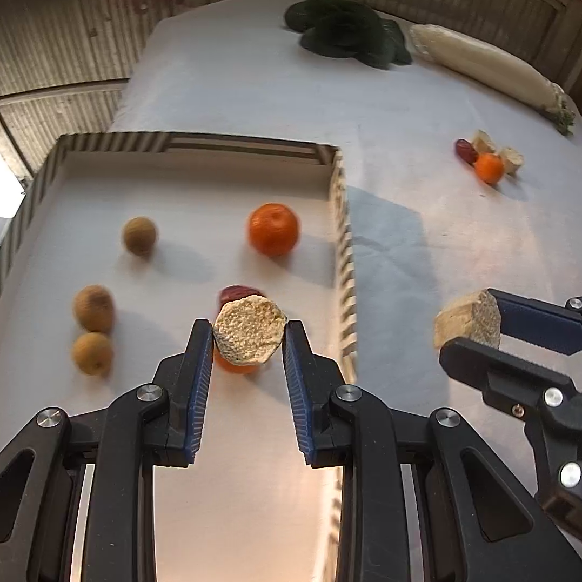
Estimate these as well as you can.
Between the orange @ 272,227 and the dark red fruit @ 467,154, the one more in the foreground is the orange.
